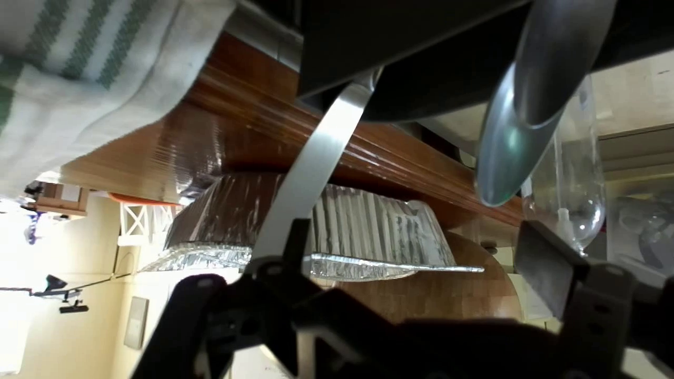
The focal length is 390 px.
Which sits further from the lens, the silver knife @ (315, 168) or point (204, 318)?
silver knife @ (315, 168)

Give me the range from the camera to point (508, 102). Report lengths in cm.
12.0

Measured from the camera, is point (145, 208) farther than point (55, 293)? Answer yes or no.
Yes

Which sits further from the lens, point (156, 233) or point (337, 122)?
point (156, 233)

